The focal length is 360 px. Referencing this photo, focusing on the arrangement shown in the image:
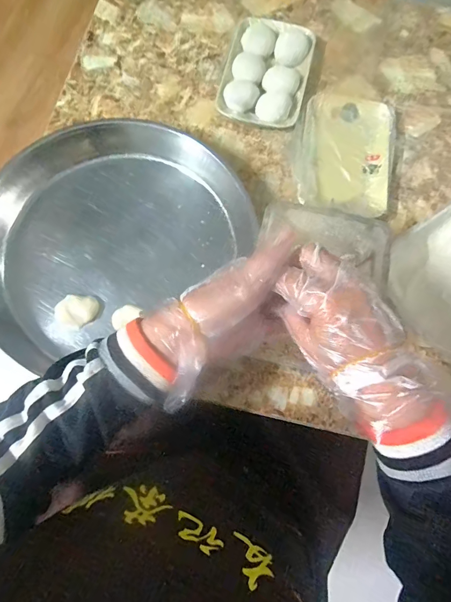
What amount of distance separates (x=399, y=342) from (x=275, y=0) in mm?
622

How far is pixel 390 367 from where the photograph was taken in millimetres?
246

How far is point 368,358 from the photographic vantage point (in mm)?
250

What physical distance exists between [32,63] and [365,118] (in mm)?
1122

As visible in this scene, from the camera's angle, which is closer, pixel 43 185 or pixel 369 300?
pixel 369 300

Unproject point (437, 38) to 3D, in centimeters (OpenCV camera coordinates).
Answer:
(33.7, -41.7, 57.1)

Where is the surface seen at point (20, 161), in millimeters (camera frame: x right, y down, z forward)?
(-265, -180, 463)

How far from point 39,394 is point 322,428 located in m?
0.31

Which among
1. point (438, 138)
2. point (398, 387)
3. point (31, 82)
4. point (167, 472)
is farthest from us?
point (31, 82)

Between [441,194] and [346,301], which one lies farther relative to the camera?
[441,194]

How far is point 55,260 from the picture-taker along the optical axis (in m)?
0.47

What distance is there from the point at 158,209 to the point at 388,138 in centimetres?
34.3

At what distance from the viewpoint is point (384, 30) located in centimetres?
57.4

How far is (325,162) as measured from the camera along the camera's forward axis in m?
0.51

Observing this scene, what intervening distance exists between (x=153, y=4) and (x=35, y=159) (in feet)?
1.13

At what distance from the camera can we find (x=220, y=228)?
49.2 centimetres

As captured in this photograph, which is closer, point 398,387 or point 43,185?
point 398,387

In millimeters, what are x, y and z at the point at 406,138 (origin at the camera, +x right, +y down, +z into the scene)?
(267, -240, 530)

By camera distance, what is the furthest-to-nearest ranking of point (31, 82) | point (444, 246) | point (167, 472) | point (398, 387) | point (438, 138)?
point (31, 82)
point (438, 138)
point (444, 246)
point (167, 472)
point (398, 387)

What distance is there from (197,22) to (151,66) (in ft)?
0.37

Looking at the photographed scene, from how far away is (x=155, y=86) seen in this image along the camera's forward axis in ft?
1.79

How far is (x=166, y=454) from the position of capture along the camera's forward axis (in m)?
0.42

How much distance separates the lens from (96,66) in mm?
548
